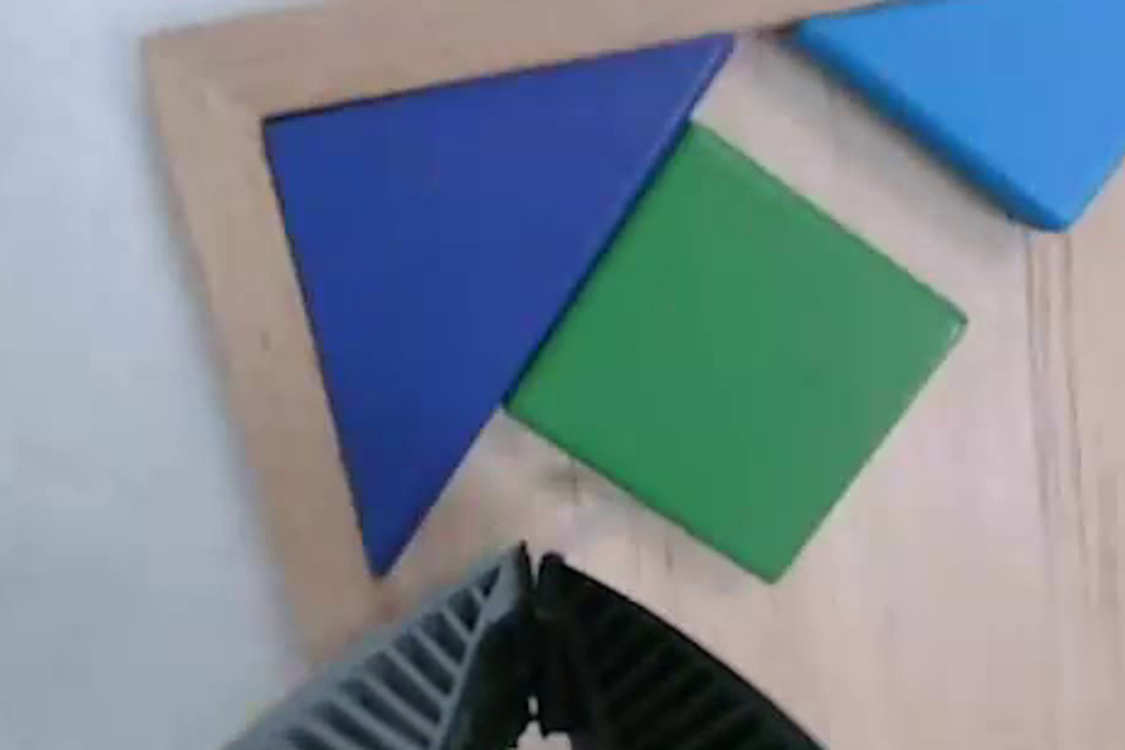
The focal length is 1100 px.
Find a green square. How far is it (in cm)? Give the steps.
Pixel: (741, 344)
Edges: (638, 497), (832, 220)
Size in pixels = sqrt((832 - 638)^2 + (497 - 220)^2) = 338 px
Real size: about 3.6 cm
Depth = focal length * real size / size in pixels = 1100 * 3.6 / 338 = 11.7 cm
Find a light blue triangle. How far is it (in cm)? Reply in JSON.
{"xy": [1036, 62], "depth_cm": 10.9}
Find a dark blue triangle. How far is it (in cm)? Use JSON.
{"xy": [451, 269], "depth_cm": 11.3}
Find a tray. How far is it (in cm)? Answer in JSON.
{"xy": [208, 242], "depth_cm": 11.2}
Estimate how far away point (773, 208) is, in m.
0.112
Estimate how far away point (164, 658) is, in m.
0.132
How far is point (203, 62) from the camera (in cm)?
10.8
